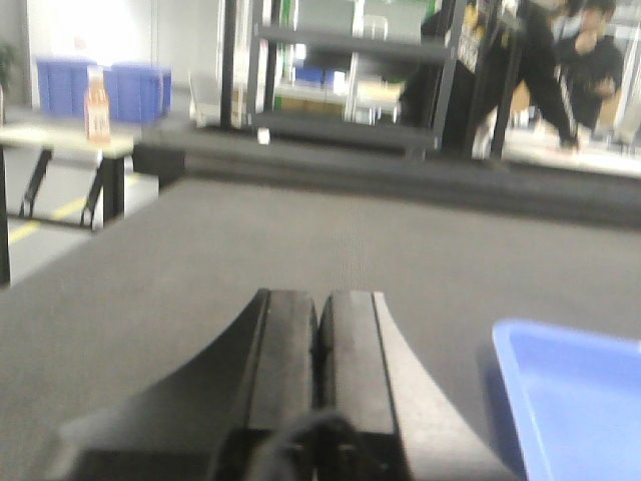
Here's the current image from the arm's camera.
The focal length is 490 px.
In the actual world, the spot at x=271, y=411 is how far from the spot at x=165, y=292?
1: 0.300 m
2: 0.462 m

2

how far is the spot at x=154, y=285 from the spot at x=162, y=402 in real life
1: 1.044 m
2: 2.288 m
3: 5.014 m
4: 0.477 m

4

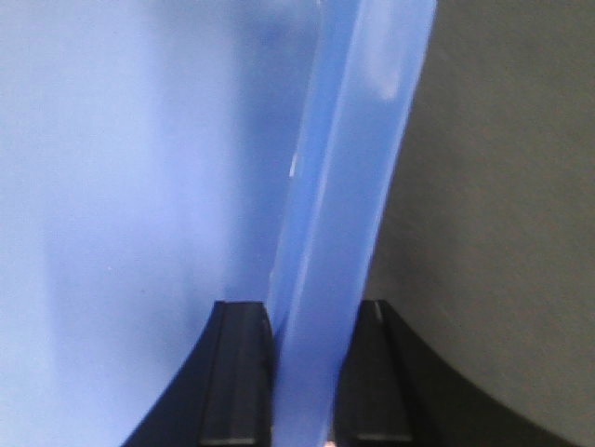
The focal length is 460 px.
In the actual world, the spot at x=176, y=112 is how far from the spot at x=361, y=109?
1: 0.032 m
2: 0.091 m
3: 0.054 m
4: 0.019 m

2

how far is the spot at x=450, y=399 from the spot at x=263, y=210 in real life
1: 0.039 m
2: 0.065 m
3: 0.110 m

3

